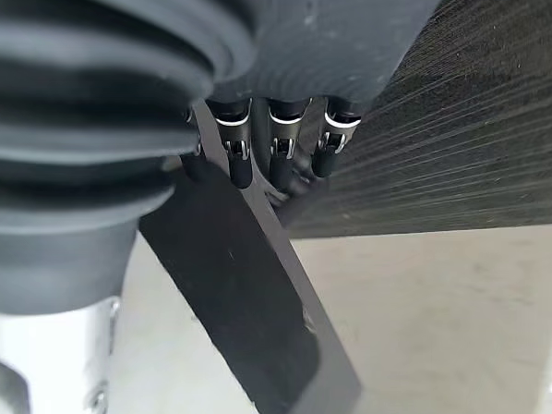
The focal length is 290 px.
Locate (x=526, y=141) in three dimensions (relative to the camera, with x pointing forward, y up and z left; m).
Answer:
(0.599, 0.125, -0.484)

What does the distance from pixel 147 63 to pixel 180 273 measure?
0.556 feet

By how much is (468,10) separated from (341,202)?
1.859 feet

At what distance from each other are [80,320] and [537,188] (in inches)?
31.82

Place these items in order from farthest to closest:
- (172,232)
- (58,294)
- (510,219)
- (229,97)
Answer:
1. (510,219)
2. (172,232)
3. (229,97)
4. (58,294)

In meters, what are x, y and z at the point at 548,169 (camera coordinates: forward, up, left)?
(0.598, 0.071, -0.528)

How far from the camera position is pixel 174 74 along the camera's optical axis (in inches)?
2.31

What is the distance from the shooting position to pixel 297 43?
7.3 cm

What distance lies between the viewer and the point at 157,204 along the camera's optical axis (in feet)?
0.228

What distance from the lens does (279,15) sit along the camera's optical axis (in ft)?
0.213

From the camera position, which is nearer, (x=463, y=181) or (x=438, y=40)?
(x=438, y=40)

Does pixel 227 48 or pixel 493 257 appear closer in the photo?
pixel 227 48

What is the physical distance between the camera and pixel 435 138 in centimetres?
70.5

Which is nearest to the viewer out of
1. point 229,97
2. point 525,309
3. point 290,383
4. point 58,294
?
point 58,294

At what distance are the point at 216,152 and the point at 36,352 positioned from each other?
183 millimetres

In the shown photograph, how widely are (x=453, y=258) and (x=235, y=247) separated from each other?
638mm

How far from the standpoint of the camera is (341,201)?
990 millimetres

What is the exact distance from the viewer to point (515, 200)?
665 mm

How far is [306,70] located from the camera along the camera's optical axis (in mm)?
82

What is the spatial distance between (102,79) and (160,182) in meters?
0.026

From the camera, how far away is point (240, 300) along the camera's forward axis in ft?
0.720

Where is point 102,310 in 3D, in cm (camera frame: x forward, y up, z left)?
(6.9, -2.6, 4.3)
